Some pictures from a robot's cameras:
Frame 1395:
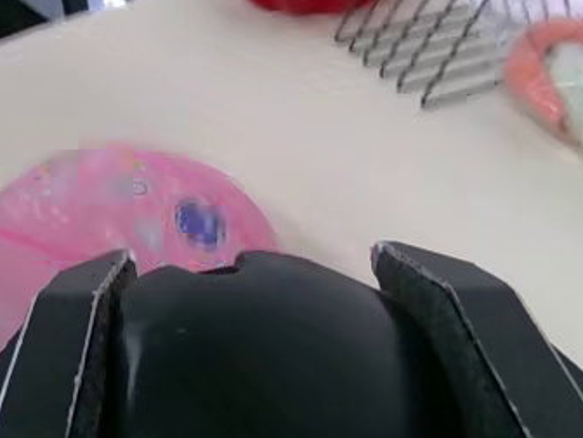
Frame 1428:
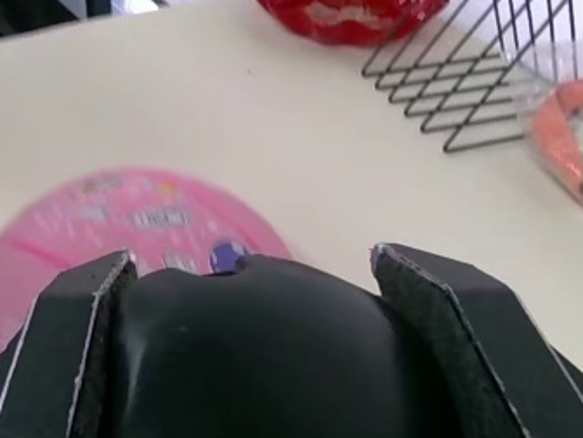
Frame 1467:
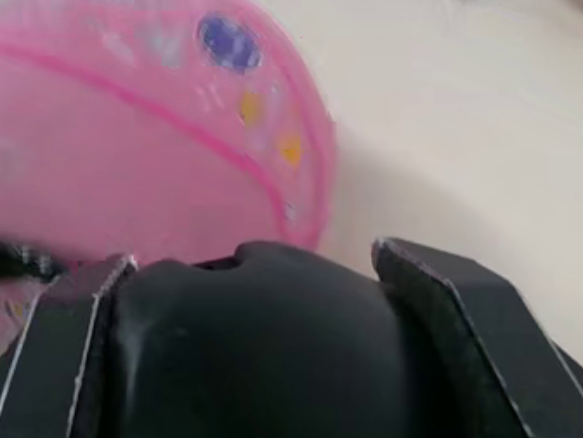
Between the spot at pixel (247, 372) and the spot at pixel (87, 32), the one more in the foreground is the spot at pixel (247, 372).
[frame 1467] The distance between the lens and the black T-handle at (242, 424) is 6.3 cm.
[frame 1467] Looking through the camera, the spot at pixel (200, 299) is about 7.2 cm away.
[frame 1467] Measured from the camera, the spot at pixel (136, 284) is 7.8 cm away.
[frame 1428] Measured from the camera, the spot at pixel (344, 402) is 6.9 cm away.
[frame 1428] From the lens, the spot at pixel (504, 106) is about 72.5 cm away.
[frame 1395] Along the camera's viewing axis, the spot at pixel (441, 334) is 7.8 cm out.
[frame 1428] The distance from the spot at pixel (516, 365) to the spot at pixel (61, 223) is 26.4 cm.
